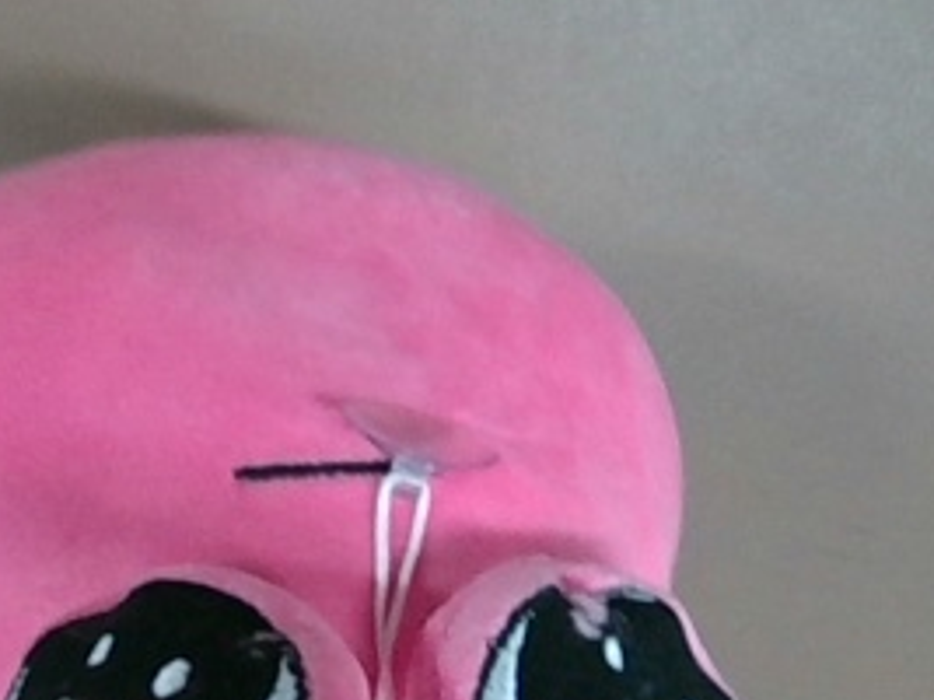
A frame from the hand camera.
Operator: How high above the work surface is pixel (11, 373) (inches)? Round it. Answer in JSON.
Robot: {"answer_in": 7}
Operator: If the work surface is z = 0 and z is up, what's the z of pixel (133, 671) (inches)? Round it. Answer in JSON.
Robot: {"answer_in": 11}
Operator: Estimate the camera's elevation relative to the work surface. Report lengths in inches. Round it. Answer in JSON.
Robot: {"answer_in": 17}
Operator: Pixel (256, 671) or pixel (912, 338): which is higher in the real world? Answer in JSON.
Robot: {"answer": "pixel (256, 671)"}
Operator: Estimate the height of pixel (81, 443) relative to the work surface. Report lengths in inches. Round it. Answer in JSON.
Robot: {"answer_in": 8}
